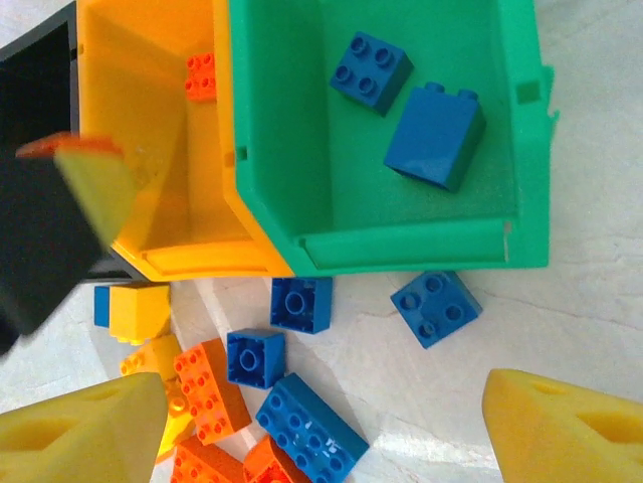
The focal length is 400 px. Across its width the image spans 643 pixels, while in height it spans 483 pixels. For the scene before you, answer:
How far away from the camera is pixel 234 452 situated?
10.98 inches

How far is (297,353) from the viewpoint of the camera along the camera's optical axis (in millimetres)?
254

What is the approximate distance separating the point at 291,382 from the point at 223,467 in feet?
0.29

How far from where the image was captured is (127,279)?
11.44 inches

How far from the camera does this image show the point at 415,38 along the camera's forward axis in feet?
0.70

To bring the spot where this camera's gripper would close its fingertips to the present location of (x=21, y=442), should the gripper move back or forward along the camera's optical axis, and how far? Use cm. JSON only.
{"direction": "back", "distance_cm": 2.4}

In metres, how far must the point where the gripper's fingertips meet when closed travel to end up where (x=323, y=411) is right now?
0.15

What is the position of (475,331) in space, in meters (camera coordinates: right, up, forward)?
(0.081, -0.045, 0.201)

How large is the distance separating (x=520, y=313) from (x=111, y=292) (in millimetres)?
279

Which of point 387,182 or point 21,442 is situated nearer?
point 21,442

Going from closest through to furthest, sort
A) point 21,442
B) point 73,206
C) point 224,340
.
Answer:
point 21,442, point 73,206, point 224,340

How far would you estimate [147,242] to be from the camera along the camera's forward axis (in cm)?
26.3

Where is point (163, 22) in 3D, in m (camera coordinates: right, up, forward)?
(-0.100, 0.143, 0.254)

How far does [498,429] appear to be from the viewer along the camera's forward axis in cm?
8.6

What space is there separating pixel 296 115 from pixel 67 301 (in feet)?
1.05

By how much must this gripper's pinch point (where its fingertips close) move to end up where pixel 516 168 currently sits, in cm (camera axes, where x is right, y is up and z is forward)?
(6.4, 5.9, 3.5)

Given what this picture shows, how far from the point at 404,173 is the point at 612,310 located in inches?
4.35

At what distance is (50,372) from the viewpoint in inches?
15.77

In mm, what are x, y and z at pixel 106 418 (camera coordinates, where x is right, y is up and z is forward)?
(-37, -31, 70)

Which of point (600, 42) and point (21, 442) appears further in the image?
point (600, 42)

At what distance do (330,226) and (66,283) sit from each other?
5.49 inches

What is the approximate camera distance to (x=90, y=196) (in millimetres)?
127

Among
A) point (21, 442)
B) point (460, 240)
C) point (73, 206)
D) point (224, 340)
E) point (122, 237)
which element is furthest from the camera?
point (224, 340)

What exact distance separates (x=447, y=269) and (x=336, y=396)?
113mm

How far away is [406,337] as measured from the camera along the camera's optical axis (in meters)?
0.22

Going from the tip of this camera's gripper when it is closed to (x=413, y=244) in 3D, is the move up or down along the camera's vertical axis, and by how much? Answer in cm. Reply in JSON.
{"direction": "up", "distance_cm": 3.5}
